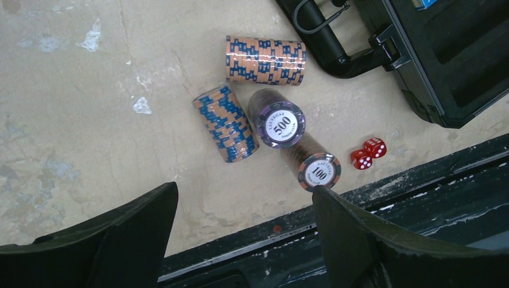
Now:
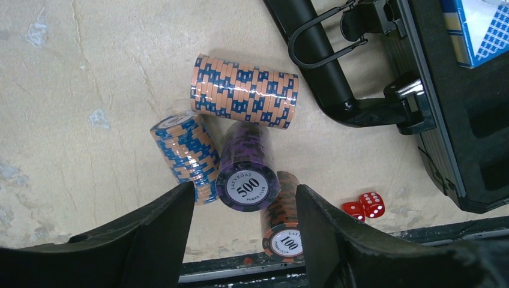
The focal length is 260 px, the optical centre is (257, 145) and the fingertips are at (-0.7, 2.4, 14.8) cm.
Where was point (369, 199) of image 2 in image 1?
[372, 142]
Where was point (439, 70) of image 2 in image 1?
[404, 15]
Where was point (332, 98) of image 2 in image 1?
[329, 56]
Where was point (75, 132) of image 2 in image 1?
[121, 121]
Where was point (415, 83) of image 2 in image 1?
[389, 27]
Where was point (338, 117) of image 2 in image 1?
[336, 73]
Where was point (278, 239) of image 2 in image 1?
[310, 171]
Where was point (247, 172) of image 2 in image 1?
[281, 111]
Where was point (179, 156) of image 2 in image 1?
[220, 117]
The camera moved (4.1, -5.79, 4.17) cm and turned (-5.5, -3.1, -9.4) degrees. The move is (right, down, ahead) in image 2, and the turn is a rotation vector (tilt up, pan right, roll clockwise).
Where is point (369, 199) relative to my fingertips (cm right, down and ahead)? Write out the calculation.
In image 1: (372, 142)
Lens distortion: small
Without the rotation = (372, 142) rotated by (5.5, 3.1, 9.4) degrees = (390, 137)
Disparity in y = 137 - 199 = -62 px
Pixels from centre = 137 - 145 = -8 px
Depth = (focal length · move down - pixels from centre · move ahead) / disparity = (260 · (-5.79) - (-8) · 4.17) / (-62) = (-1505.4 - (-33.36)) / (-62) = -1472.04 / (-62) = 23.7 cm
Right of the camera = (x - centre x) · depth / focal length = (369 - 257) · 23.7 / 260 = 10.2 cm
Down from the camera = (y - centre y) · depth / focal length = (199 - 145) · 23.7 / 260 = 4.9 cm
Offset = (right, down, depth) - fingertips = (10.2, 4.9, 23.7) - (-0.7, 2.4, 14.8) = (10.9, 2.5, 8.9) cm
Between the fingers? no
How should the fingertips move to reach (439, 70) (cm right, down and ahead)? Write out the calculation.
In image 1: (404, 15)
Lens distortion: small
Without the rotation = (404, 15) rotated by (5.5, 3.1, 9.4) degrees = (455, 7)
Disparity in y = 7 - 70 = -63 px
Pixels from centre = 7 - 145 = -138 px
Depth = (focal length · move down - pixels from centre · move ahead) / disparity = (260 · (-5.79) - (-138) · 4.17) / (-63) = (-1505.4 - (-575.46)) / (-63) = -929.94 / (-63) = 14.8 cm
Right of the camera = (x - centre x) · depth / focal length = (439 - 257) · 14.8 / 260 = 10.4 cm
Down from the camera = (y - centre y) · depth / focal length = (70 - 145) · 14.8 / 260 = -4.3 cm
Offset = (right, down, depth) - fingertips = (10.4, -4.3, 14.8) - (-0.7, 2.4, 14.8) = (11.1, -6.7, 0.0) cm
Between the fingers? no
